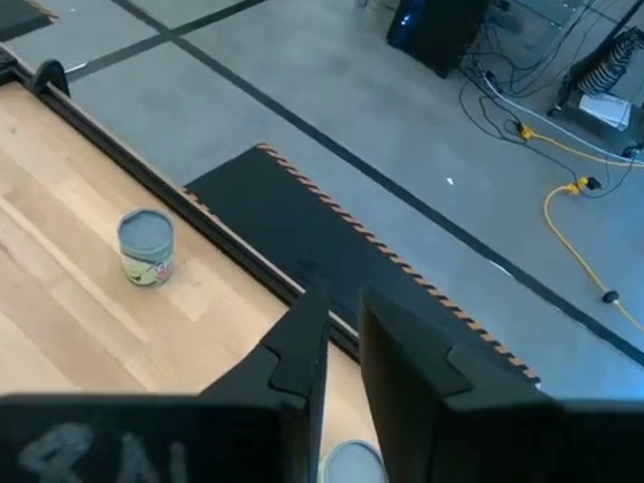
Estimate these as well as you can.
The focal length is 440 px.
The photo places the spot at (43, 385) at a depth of 0.44 m.
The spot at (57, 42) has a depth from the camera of 1.93 m.
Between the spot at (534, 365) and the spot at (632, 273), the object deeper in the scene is the spot at (632, 273).
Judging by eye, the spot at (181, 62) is 2.10 m from the camera.
